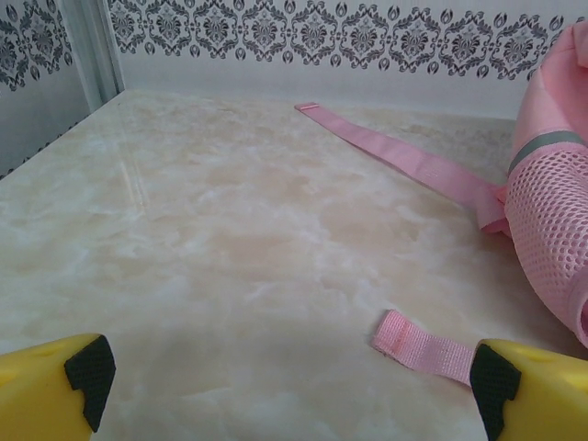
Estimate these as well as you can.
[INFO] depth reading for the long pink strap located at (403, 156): 13.0 inches
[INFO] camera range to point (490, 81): 17.4 inches
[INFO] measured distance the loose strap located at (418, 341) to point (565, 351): 3.0 inches
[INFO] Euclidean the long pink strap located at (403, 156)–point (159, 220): 8.6 inches
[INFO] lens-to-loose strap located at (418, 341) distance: 7.4 inches
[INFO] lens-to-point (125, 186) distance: 11.5 inches
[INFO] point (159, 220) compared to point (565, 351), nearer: point (565, 351)
